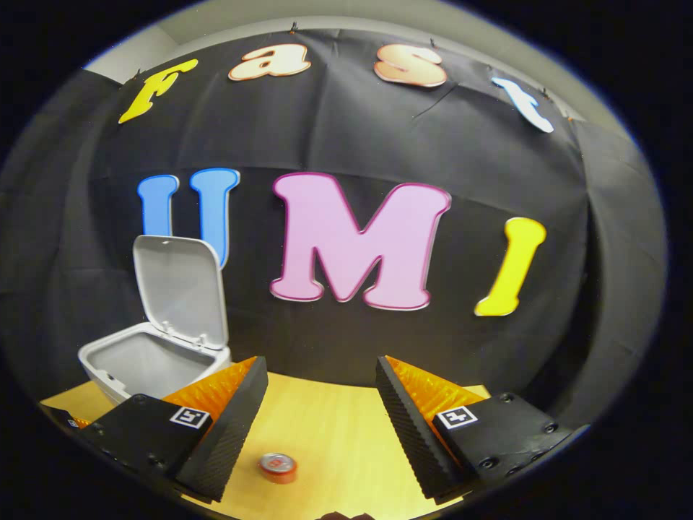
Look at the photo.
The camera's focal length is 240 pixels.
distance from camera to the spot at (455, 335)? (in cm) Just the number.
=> 55
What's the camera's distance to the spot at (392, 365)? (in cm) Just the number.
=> 13
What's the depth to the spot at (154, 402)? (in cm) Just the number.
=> 5
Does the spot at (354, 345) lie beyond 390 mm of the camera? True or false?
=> true
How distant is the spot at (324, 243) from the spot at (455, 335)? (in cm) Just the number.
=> 45
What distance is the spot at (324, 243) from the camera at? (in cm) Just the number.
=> 49
